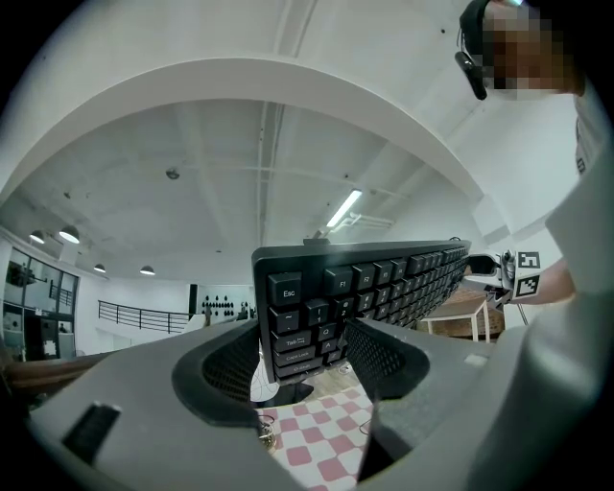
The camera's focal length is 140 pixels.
Q: How long would a straight line from the surface at (382, 167) to the surface at (392, 224) be?
A: 1.64 meters
Q: How long would a straight line from the surface at (393, 174) to the surface at (359, 205) be?
A: 1.17 meters
Q: How long would a straight line from the surface at (426, 221) to the surface at (249, 124) be?
A: 3.83 meters
